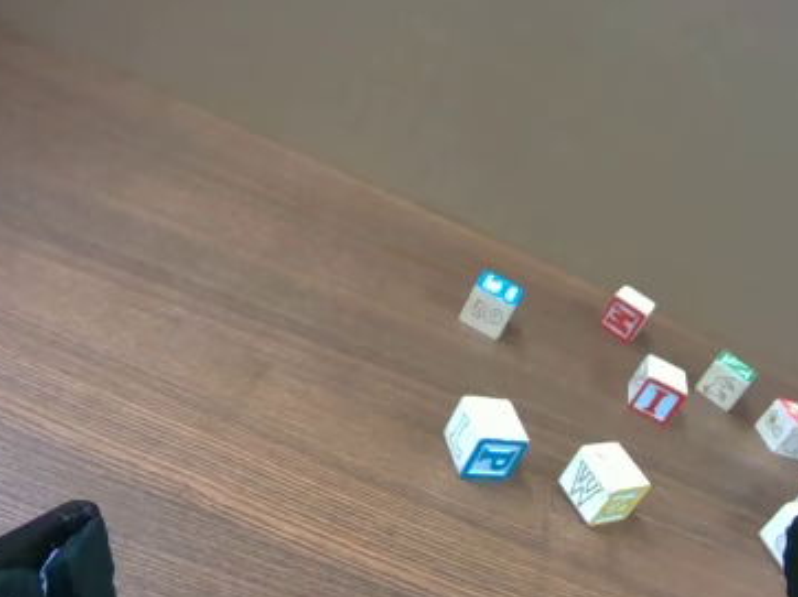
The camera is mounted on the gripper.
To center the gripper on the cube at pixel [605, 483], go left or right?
right

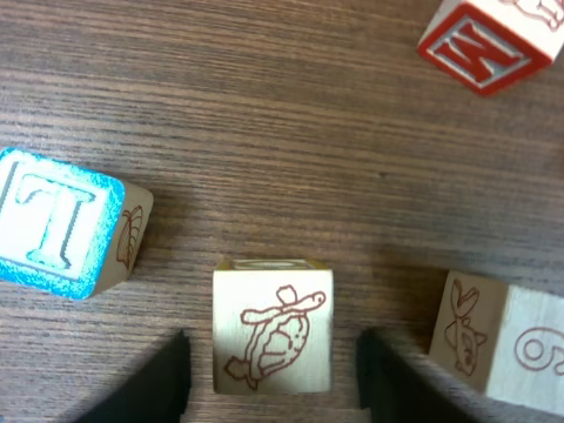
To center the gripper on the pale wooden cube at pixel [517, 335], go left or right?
right

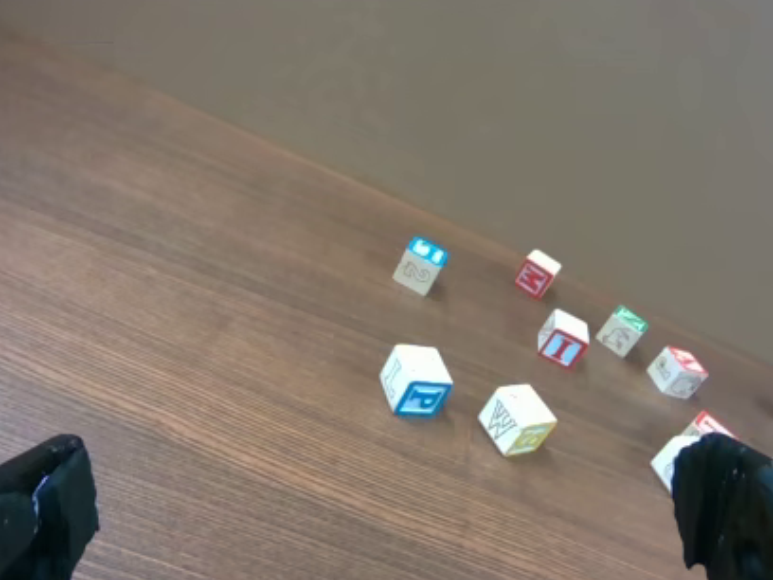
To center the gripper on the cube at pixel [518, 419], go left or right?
right

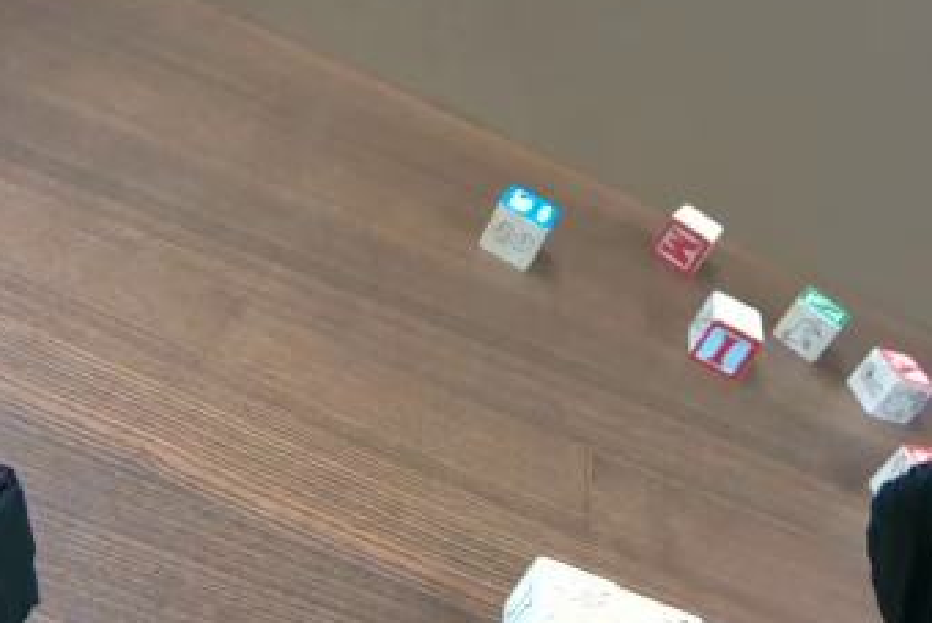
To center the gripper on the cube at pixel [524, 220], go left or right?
right

